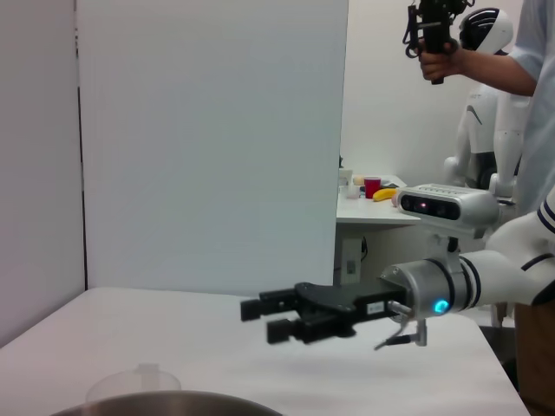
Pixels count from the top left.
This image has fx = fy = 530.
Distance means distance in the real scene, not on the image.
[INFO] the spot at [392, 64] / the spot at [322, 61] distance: 1.67 m.
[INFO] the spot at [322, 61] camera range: 0.75 m.
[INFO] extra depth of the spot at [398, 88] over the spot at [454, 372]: 1.72 m.
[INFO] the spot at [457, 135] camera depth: 2.19 m.
